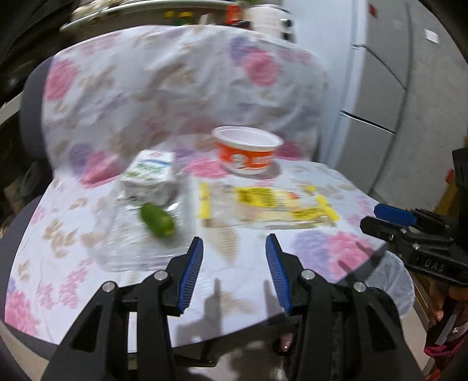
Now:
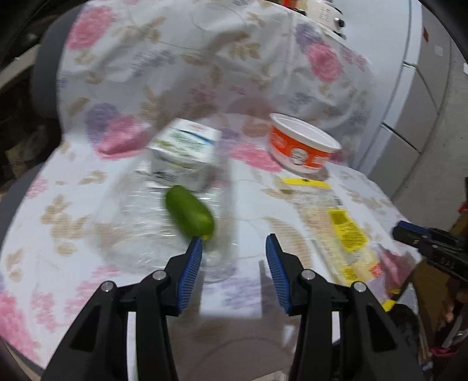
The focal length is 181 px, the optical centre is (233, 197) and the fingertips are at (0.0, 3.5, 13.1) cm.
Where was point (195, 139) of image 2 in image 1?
[155, 164]
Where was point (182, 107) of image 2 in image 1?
[140, 137]
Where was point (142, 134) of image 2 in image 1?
[113, 164]
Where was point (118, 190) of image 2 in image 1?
[101, 212]
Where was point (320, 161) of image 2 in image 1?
[261, 161]
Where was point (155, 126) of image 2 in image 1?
[122, 156]
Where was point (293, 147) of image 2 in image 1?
[232, 153]
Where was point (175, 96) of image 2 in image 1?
[133, 129]
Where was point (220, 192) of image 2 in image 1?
[181, 203]
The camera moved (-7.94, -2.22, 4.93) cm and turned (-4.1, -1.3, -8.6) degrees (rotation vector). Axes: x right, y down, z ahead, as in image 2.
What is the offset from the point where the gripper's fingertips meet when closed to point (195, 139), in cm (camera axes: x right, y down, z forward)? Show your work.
Same point in image 1: (155, 164)
Lens distortion: too large to triangulate
Depth by eye ≈ 22.0 cm
Right of the camera ≈ -4.9 cm
Down from the camera ≈ -7.5 cm
Offset = (right, down, depth) - fingertips = (-4.9, -7.5, 22.0) - (0.0, 3.5, 13.1) = (-4.9, -11.0, 8.9) cm
Is that point where the fingertips would close? no
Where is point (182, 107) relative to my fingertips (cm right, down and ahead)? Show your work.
Same point in image 1: (140, 137)
Lens distortion: too large to triangulate
Depth by eye ≈ 27.6 cm
Right of the camera ≈ -8.9 cm
Down from the camera ≈ -15.6 cm
Offset = (right, down, depth) - fingertips = (-8.9, -15.6, 27.6) - (0.0, 3.5, 13.1) = (-8.9, -19.1, 14.5) cm
Is that point where the fingertips would close? no
